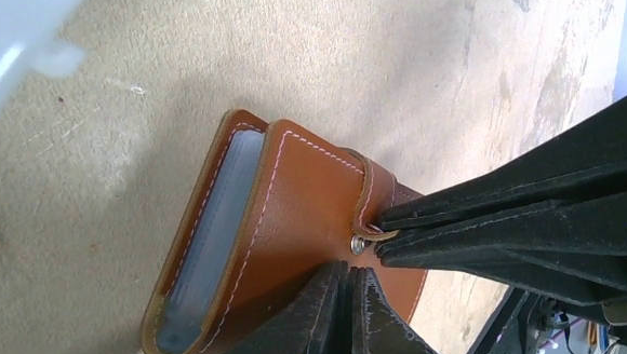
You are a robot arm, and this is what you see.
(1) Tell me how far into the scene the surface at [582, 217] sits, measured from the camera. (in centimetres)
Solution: 11.0 centimetres
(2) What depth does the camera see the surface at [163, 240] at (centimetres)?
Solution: 13.4 centimetres
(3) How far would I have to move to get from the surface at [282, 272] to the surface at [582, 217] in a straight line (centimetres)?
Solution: 8.0 centimetres
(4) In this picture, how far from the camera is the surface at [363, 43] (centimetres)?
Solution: 18.2 centimetres
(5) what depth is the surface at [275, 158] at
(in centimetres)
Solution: 12.2 centimetres
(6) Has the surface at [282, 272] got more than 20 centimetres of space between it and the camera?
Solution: No
